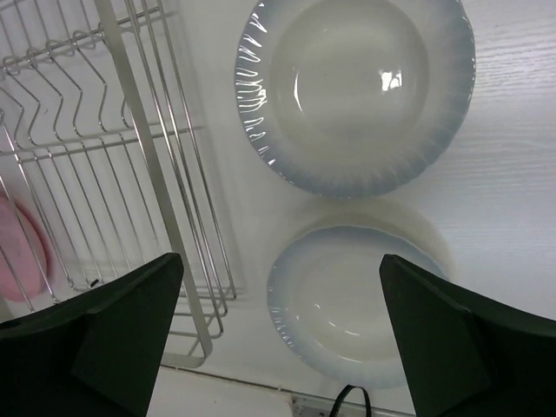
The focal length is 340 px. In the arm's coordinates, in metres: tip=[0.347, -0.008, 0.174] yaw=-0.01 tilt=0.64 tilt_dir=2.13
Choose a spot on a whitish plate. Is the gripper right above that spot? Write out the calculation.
Whitish plate: pixel (354, 89)
Going straight down, the gripper lands at: (348, 181)
Error right in the image ≈ -0.005 m
Error up in the image ≈ 0.075 m
Image right, in the arm's axes = (cos(yaw), sin(yaw)) = (cos(-0.01), sin(-0.01)) = (1.000, -0.010)
Image up, in the arm's axes = (-sin(yaw), cos(yaw)) = (0.010, 1.000)
Move = error right × image right + error up × image up = -0.005 × (1.000, -0.010) + 0.075 × (0.010, 1.000) = (-0.004, 0.075) m
Goal = tip + move = (0.347, -0.008) + (-0.004, 0.075) = (0.343, 0.067) m
Distance to move = √((-0.004)² + 0.075²) = 0.075 m
Lined up (within 0.02 m)? 0.075 ≥ 0.02, so no
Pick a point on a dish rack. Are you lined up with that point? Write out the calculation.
Dish rack: pixel (102, 155)
Going straight down, the gripper lands at: (348, 181)
Error right in the image ≈ -0.303 m
Error up in the image ≈ 0.001 m
Image right, in the arm's axes = (cos(yaw), sin(yaw)) = (cos(-0.01), sin(-0.01)) = (1.000, -0.010)
Image up, in the arm's axes = (-sin(yaw), cos(yaw)) = (0.010, 1.000)
Move = error right × image right + error up × image up = -0.303 × (1.000, -0.010) + 0.001 × (0.010, 1.000) = (-0.303, 0.004) m
Goal = tip + move = (0.347, -0.008) + (-0.303, 0.004) = (0.044, -0.004) m
Distance to move = √((-0.303)² + 0.004²) = 0.303 m
Lined up (within 0.02 m)? 0.303 ≥ 0.02, so no
